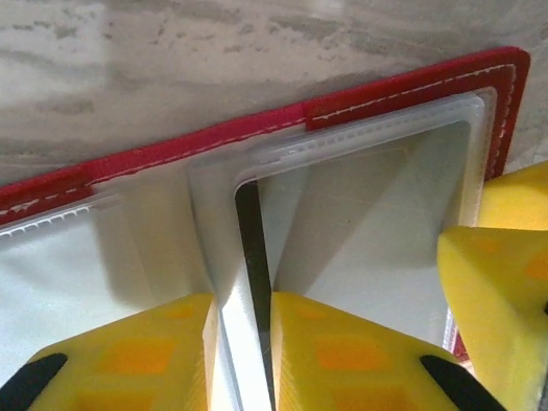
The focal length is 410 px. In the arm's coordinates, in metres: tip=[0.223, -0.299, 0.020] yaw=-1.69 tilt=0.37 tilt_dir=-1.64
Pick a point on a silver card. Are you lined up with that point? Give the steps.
Silver card: at (253, 255)
Going straight down, the gripper lands at: (242, 313)
Gap right in the picture ≈ 0.002 m
Gap up in the picture ≈ 0.015 m
Picture right, in the arm's axes = (cos(yaw), sin(yaw)) = (cos(-1.69), sin(-1.69)) = (-0.119, -0.993)
Picture up, in the arm's axes = (-sin(yaw), cos(yaw)) = (0.993, -0.119)
Move = gap right × picture right + gap up × picture up = 0.002 × (-0.119, -0.993) + 0.015 × (0.993, -0.119) = (0.015, -0.004) m
New position = tip + move = (0.223, -0.299) + (0.015, -0.004) = (0.238, -0.303) m
Distance to move = √(0.015² + (-0.004)²) = 0.016 m
Lined up (within 0.02 m)? 0.016 < 0.02, so yes
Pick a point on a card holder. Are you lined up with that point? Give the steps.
Card holder: at (399, 92)
Going straight down, the gripper lands at: (242, 313)
Gap right in the picture ≈ 0.036 m
Gap up in the picture ≈ 0.047 m
Picture right, in the arm's axes = (cos(yaw), sin(yaw)) = (cos(-1.69), sin(-1.69)) = (-0.119, -0.993)
Picture up, in the arm's axes = (-sin(yaw), cos(yaw)) = (0.993, -0.119)
Move = gap right × picture right + gap up × picture up = 0.036 × (-0.119, -0.993) + 0.047 × (0.993, -0.119) = (0.042, -0.041) m
New position = tip + move = (0.223, -0.299) + (0.042, -0.041) = (0.265, -0.340) m
Distance to move = √(0.042² + (-0.041)²) = 0.059 m
Lined up (within 0.02 m)? 0.059 ≥ 0.02, so no
